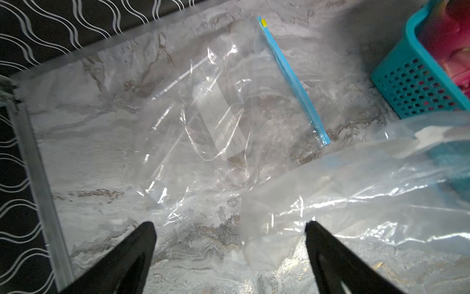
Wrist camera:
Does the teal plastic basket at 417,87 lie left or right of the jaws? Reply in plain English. To line up with the teal plastic basket at 417,87, the gripper must shift right.
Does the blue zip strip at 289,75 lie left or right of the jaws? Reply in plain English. To line up with the blue zip strip at 289,75, the gripper must shift right.
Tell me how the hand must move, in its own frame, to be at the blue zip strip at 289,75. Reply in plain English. In the tool frame, the offset from the fingertips to the blue zip strip at 289,75 is 11.1 centimetres right, 4.8 centimetres up and 26.9 centimetres forward.
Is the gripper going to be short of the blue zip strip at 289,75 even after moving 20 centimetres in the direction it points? yes
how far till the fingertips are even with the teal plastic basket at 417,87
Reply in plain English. Moving straight along its axis, the tool tip reaches the level of the teal plastic basket at 417,87 after 20.4 centimetres.
